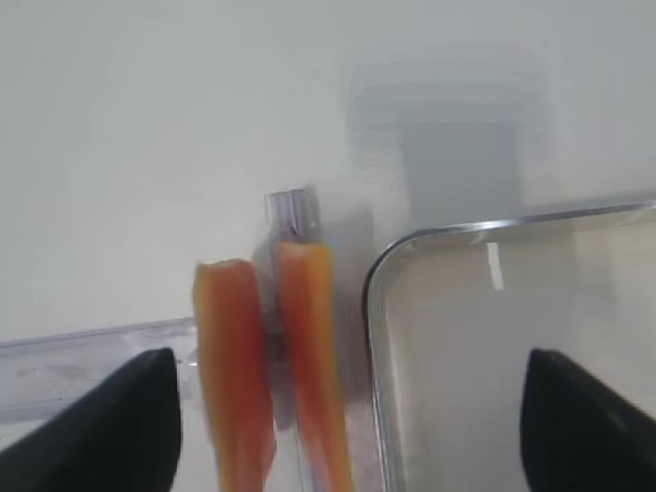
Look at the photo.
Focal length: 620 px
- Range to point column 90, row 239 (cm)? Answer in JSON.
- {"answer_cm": 27.1}
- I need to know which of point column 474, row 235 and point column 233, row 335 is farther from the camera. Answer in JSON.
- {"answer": "point column 474, row 235"}
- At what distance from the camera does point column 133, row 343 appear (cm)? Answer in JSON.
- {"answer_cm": 27.4}
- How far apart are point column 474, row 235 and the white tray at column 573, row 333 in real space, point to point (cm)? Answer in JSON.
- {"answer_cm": 6.1}
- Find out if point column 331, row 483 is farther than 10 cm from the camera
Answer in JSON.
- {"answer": true}
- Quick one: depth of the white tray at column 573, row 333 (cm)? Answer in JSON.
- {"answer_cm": 27.1}
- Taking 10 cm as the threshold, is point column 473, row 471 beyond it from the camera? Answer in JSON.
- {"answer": true}
